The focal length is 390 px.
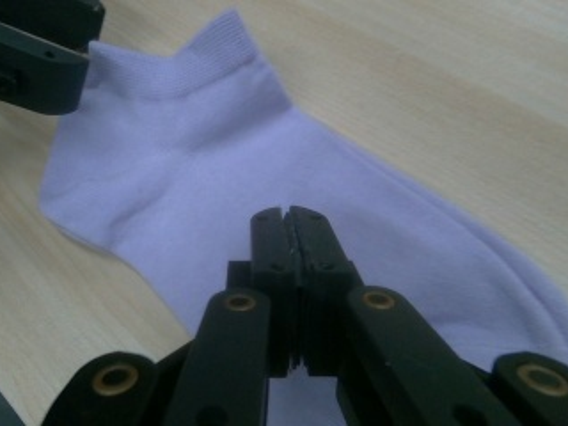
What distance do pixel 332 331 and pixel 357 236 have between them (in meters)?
0.04

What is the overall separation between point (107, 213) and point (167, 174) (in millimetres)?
27

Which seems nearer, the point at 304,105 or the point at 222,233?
the point at 222,233

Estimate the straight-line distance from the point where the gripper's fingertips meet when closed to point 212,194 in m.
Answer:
0.03

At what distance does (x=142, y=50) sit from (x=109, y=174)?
63 mm

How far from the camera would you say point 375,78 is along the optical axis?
0.15m

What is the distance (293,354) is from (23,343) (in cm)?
11.9

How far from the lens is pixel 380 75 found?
0.479 feet

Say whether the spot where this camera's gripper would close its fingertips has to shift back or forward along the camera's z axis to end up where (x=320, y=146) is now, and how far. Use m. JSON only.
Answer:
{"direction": "forward", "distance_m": 0.023}

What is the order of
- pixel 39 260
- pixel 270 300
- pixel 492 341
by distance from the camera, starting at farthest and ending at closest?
1. pixel 39 260
2. pixel 492 341
3. pixel 270 300

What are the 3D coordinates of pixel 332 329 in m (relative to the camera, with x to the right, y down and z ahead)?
(0.009, 0.022, 0.076)

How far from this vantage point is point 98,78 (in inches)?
5.52

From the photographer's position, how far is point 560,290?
0.396ft

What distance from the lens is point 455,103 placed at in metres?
0.14

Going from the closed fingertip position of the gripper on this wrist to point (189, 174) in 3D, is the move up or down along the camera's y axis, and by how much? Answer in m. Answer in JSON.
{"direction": "up", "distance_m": 0.020}

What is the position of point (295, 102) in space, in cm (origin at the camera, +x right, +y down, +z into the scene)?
(0.4, -4.2, 14.8)

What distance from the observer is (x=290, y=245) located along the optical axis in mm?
85

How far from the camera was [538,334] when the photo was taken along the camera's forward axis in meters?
0.10

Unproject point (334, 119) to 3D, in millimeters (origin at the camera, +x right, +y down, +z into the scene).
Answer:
(18, -34, 144)

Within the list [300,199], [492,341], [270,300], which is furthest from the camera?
[300,199]

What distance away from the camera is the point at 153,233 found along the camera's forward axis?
0.14 m

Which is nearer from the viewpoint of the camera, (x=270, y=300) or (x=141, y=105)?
(x=270, y=300)

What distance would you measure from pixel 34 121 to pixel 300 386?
0.16 meters

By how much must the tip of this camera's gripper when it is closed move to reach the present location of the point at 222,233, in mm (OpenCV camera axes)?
(-19, 0, 11)

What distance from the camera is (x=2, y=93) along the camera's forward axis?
0.376ft

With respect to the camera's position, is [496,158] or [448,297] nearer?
[448,297]

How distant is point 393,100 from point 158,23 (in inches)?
4.22
